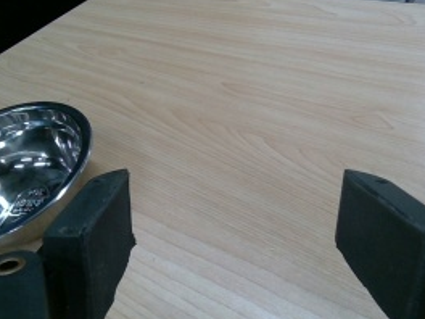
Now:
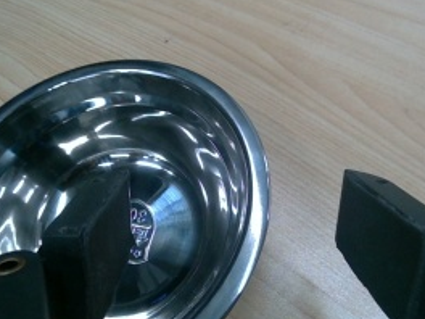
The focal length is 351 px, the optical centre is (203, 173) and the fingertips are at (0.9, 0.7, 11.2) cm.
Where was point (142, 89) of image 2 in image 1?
[45, 118]
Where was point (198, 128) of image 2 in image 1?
[73, 138]
